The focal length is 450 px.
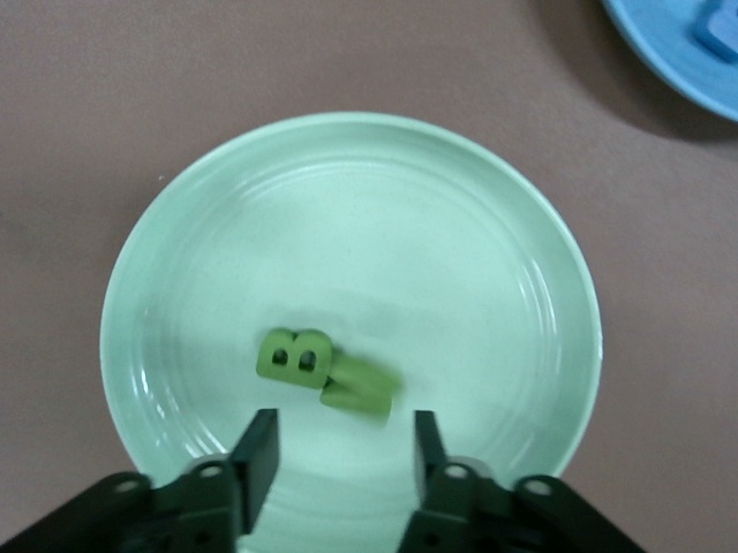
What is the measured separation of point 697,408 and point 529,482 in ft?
0.510

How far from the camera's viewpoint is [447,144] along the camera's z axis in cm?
15.8

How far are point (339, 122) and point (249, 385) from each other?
0.395ft

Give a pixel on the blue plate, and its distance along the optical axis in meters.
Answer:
(680, 58), 0.166 meters

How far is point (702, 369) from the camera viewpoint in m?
0.207

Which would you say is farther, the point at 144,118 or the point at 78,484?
the point at 78,484

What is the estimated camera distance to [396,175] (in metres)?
0.176

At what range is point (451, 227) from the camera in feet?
0.603

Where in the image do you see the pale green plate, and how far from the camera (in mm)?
(404, 230), 185 mm

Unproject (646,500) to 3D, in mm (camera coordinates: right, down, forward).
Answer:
(139, 111, 224)

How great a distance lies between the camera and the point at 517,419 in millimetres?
202

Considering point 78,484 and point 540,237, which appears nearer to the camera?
point 540,237

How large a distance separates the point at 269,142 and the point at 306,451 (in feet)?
0.459

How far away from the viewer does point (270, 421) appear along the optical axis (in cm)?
15.0

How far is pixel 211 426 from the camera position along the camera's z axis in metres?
0.203

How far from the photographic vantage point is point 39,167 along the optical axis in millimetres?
181

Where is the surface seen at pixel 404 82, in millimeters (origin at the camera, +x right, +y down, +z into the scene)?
(12, -79, 176)

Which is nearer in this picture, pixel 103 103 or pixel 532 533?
pixel 532 533

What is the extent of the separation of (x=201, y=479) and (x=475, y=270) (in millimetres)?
128
